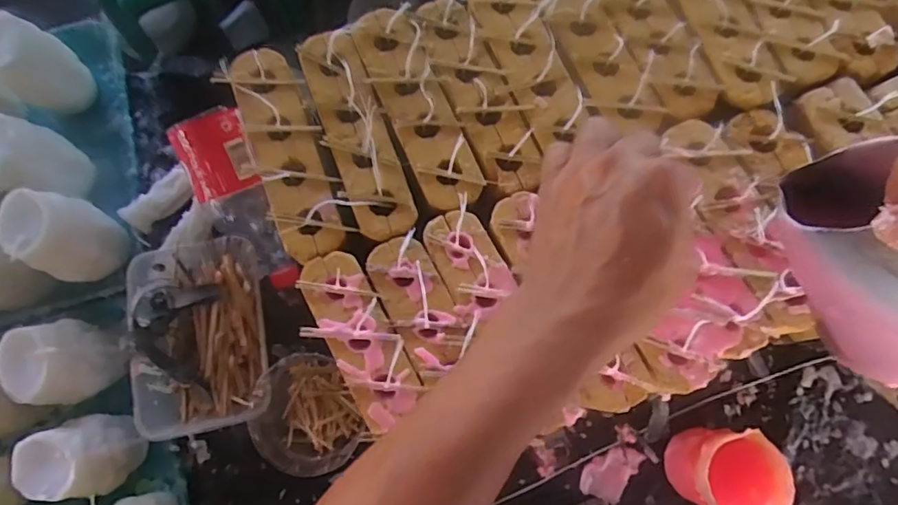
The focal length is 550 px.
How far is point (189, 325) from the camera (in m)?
0.488
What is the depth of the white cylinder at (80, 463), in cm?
53.9
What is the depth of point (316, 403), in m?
0.493
